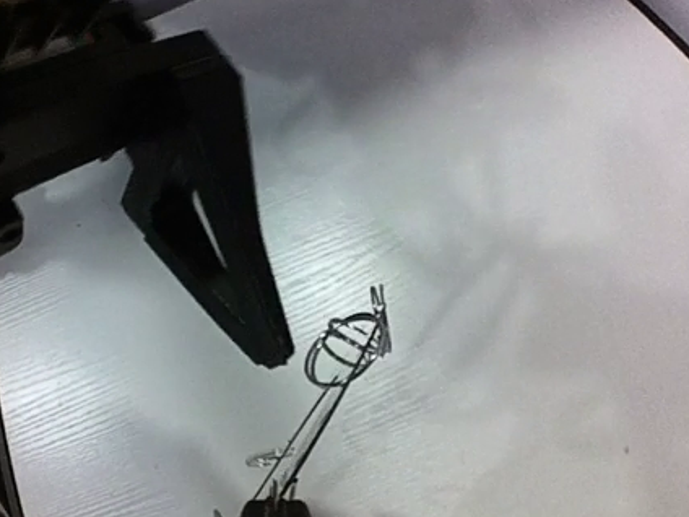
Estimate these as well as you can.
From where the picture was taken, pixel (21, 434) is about 36 centimeters away.
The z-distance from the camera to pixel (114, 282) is 41 centimeters.
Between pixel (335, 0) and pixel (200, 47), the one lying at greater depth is pixel (335, 0).
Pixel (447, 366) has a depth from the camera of 36 centimeters.
